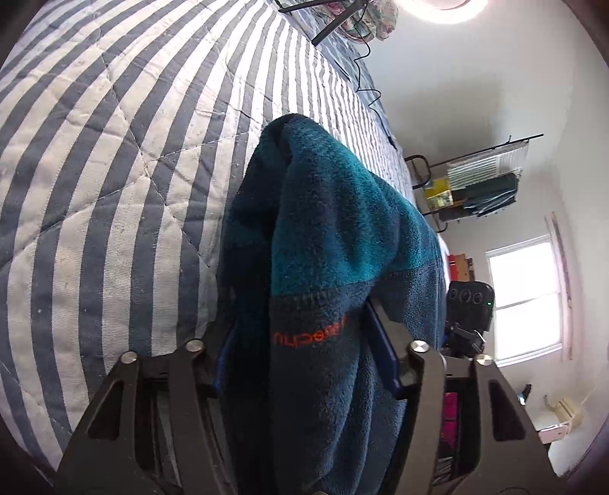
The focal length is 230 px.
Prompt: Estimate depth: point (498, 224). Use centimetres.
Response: Point (498, 224) is at a depth of 290.2cm.

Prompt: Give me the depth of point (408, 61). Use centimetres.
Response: The distance from the camera to point (408, 61) is 132.7cm.

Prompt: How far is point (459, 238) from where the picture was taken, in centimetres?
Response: Point (459, 238) is at a depth of 335.7cm.

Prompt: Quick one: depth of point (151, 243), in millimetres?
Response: Point (151, 243) has a depth from the camera of 88mm.

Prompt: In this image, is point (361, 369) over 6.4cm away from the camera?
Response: Yes

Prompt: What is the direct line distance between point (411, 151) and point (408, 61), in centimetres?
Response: Between point (411, 151) and point (408, 61), the distance is 117.8cm.

